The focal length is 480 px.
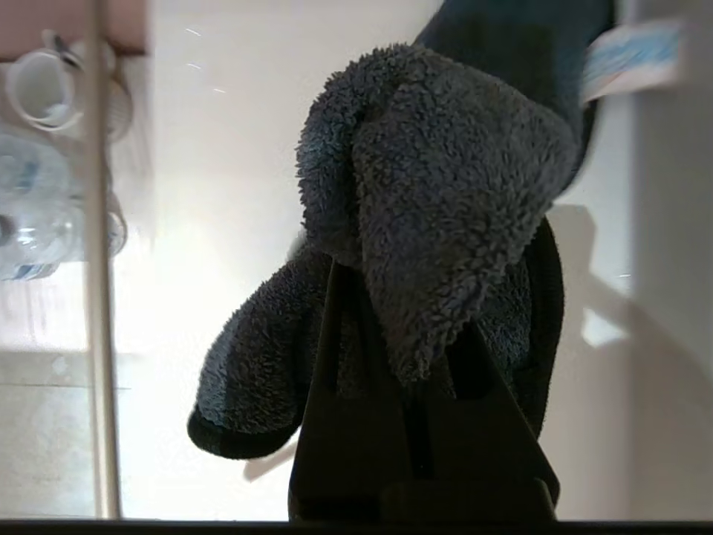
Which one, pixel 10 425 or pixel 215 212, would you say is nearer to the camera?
pixel 215 212

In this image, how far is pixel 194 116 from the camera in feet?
0.84

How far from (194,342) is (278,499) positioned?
94mm

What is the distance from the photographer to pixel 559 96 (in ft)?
0.67

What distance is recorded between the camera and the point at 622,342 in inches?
8.98

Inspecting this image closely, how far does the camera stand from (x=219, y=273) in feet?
0.83

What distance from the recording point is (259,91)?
9.92 inches

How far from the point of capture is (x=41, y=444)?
1087 millimetres

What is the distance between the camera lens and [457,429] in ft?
0.26

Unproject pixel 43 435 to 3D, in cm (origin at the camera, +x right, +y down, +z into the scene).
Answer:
(-72.4, 38.8, 108.9)

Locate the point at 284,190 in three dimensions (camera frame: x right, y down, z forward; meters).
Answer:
(-0.038, -0.040, 0.251)

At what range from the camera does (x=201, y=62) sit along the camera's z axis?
10.04 inches

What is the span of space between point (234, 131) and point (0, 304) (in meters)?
0.64

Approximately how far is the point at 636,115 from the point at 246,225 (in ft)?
0.61

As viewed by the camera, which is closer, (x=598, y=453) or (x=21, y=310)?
(x=598, y=453)

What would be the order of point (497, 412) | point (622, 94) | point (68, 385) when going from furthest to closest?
point (68, 385)
point (622, 94)
point (497, 412)

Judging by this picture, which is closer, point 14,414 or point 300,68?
point 300,68

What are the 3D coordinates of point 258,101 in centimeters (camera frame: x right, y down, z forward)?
(-5.1, -8.7, 25.2)

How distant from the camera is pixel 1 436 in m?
1.10

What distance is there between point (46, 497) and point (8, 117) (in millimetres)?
906

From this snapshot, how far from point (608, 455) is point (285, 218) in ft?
0.65

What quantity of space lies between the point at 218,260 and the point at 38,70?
530mm

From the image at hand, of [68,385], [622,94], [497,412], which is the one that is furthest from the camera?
[68,385]
